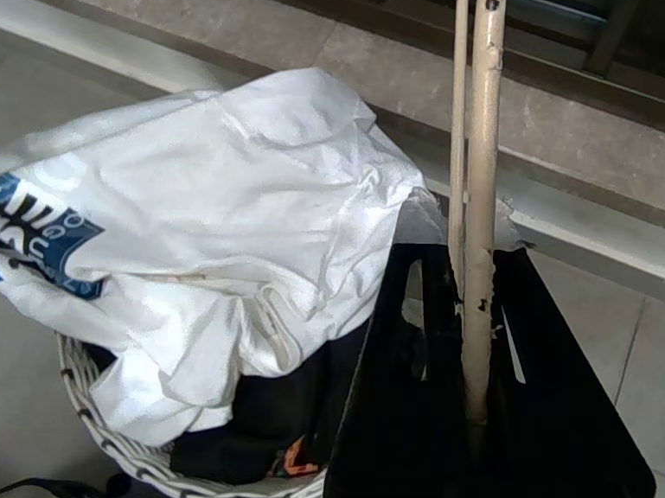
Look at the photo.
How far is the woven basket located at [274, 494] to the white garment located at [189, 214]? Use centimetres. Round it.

24 centimetres or so.

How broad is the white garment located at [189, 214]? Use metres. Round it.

The white garment located at [189, 214]: about 0.33 metres.

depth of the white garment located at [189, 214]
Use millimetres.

Close to 487 millimetres.

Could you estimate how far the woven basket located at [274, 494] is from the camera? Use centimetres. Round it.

Approximately 44 centimetres.

